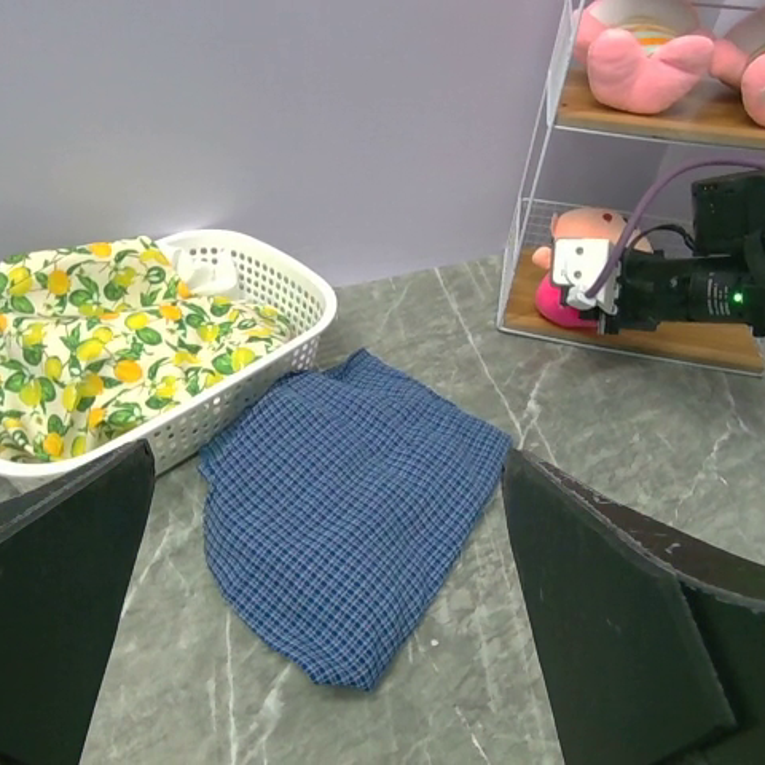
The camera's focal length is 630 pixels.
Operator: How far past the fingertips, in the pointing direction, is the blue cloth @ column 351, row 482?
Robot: 0.179 meters
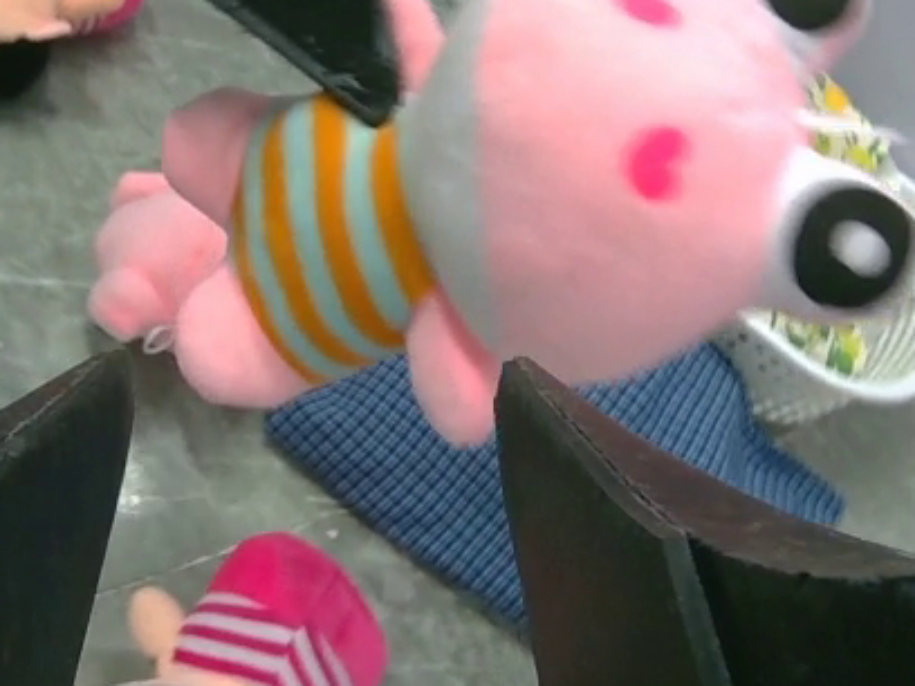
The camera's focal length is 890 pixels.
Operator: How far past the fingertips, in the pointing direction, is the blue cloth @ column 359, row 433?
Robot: 0.150 meters
